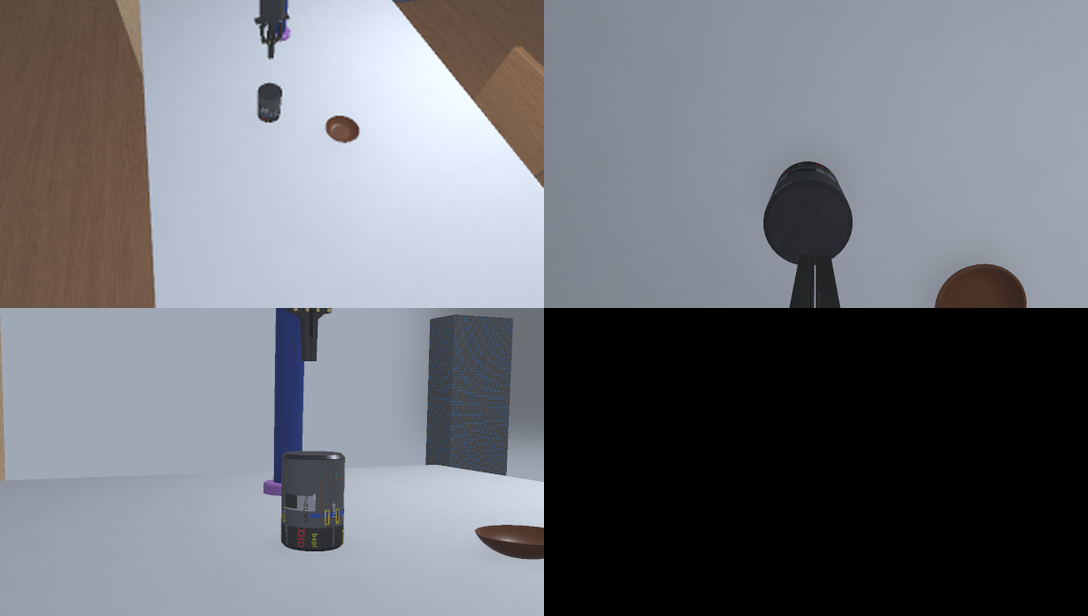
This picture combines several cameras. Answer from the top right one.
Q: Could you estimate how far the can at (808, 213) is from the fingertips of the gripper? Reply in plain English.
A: The can at (808, 213) sits 10.8 cm from the gripper's fingertips.
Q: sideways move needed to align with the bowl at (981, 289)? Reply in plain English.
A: The lateral move that lines the hand up with the bowl at (981, 289) is 20.3 cm right.
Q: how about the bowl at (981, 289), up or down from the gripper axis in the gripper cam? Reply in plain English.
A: Per the wrist feed, pointing the jaws at the bowl at (981, 289) needs a move down.
